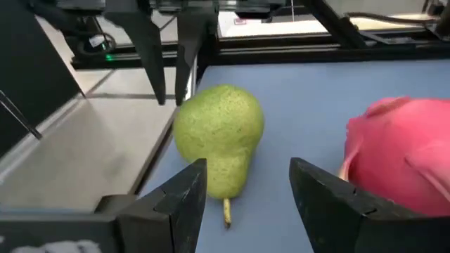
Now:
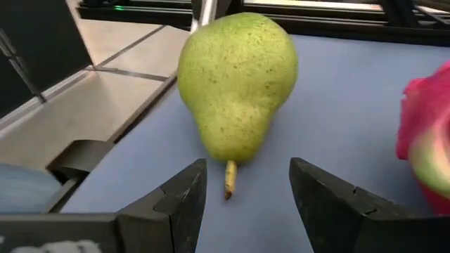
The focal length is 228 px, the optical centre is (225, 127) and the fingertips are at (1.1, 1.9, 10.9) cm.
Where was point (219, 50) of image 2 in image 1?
[200, 124]
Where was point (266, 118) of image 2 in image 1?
[244, 162]
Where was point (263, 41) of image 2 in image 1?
[230, 111]
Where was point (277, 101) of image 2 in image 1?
[251, 147]
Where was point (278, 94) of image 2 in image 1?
[250, 143]
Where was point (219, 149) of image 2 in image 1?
[215, 193]
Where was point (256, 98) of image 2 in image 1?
[234, 151]
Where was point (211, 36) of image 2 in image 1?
[192, 114]
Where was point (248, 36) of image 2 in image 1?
[219, 110]
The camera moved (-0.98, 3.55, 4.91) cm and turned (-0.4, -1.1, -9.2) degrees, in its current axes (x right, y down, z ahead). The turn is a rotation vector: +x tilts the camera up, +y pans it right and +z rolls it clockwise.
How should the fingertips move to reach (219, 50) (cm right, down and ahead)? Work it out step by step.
Match in image 1: (200, 124)
Lens distortion: small
Without the rotation = (200, 124) rotated by (0.4, 1.1, 9.2) degrees = (205, 119)
Shift in y = 119 - 50 = 69 px
Pixels from centre = 119 - 127 = -8 px
Depth = (focal length * move down - pixels from centre * move ahead) / shift = (228 * 3.55 - (-8) * 4.91) / 69 = (809.4 - (-39.28)) / 69 = 848.68 / 69 = 12.3 cm
Right of the camera = (x - centre x) * depth / focal length = (219 - 225) * 12.3 / 228 = -0.3 cm
Down from the camera = (y - centre y) * depth / focal length = (50 - 127) * 12.3 / 228 = -4.2 cm
From the fingertips = (right, down, depth) - fingertips = (-0.3, -4.2, 12.3) - (1.1, 1.9, 10.9) = (-1.4, -6.1, 1.4) cm
Between the fingers? no
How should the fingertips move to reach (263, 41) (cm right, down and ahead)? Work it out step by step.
Match in image 1: (230, 111)
Lens distortion: small
Without the rotation = (230, 111) rotated by (0.4, 1.1, 9.2) degrees = (237, 111)
Shift in y = 111 - 41 = 70 px
Pixels from centre = 111 - 127 = -16 px
Depth = (focal length * move down - pixels from centre * move ahead) / shift = (228 * 3.55 - (-16) * 4.91) / 70 = (809.4 - (-78.56)) / 70 = 887.96 / 70 = 12.7 cm
Right of the camera = (x - centre x) * depth / focal length = (263 - 225) * 12.7 / 228 = 2.1 cm
Down from the camera = (y - centre y) * depth / focal length = (41 - 127) * 12.7 / 228 = -4.8 cm
From the fingertips = (right, down, depth) - fingertips = (2.1, -4.8, 12.7) - (1.1, 1.9, 10.9) = (1.0, -6.7, 1.8) cm
Between the fingers? no
